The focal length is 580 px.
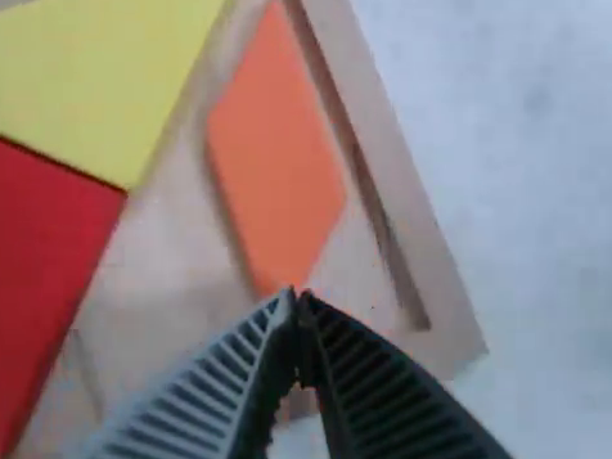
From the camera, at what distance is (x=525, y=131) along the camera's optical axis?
130 mm

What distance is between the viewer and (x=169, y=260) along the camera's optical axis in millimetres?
136

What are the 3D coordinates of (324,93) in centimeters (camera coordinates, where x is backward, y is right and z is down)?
(-13.2, 0.4, -3.1)

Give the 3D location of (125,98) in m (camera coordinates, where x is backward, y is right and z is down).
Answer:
(-0.132, -0.040, -0.029)

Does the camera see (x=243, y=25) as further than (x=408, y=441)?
Yes

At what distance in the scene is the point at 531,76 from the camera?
13.0cm

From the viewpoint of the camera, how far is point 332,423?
0.315 feet

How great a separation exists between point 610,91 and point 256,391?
10.1 cm

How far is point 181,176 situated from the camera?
5.28 inches

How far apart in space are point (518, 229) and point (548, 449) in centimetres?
5.1

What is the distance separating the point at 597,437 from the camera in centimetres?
13.2

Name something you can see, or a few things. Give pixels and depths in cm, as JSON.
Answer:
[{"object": "wooden tray", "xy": [414, 239], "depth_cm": 13.1}]

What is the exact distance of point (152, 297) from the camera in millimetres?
136

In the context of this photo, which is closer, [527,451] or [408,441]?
[408,441]

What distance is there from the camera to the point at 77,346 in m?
0.136

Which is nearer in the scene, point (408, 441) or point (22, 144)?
point (408, 441)

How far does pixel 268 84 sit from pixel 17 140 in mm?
57

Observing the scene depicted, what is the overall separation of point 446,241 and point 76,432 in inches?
3.72
